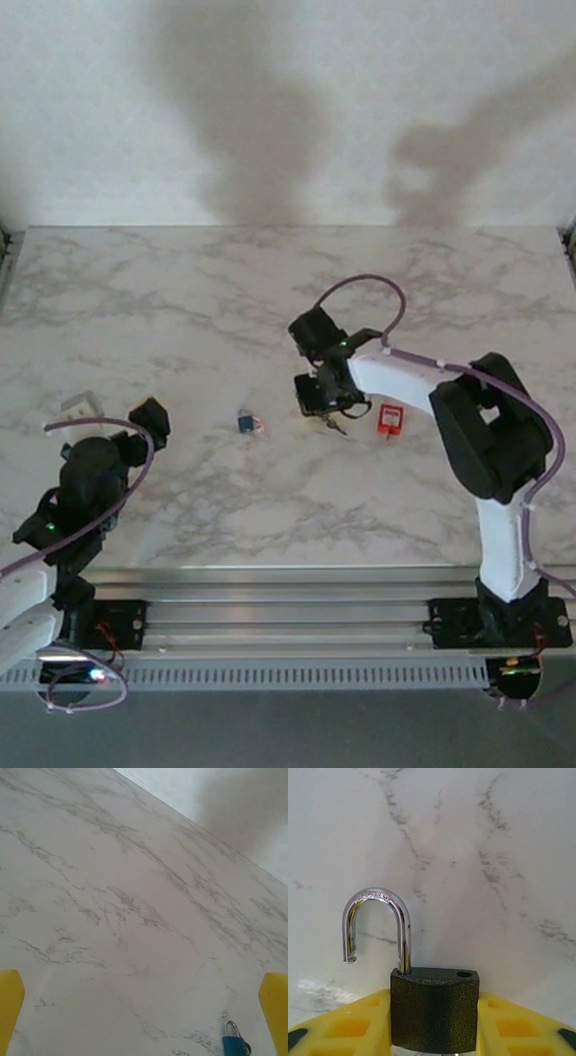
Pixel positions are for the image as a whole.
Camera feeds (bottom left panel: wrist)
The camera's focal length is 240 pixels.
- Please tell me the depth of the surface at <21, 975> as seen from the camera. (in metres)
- About 0.187m from the camera.
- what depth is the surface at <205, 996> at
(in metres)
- About 0.272m.
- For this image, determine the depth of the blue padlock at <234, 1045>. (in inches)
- Roughly 9.5in from the viewpoint.
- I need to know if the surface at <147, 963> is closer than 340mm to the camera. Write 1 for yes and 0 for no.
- 1
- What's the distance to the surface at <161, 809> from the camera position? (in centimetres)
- It's roughly 50.5cm from the lens.
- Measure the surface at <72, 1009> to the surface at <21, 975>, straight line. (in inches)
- Roughly 2.0in in a straight line.
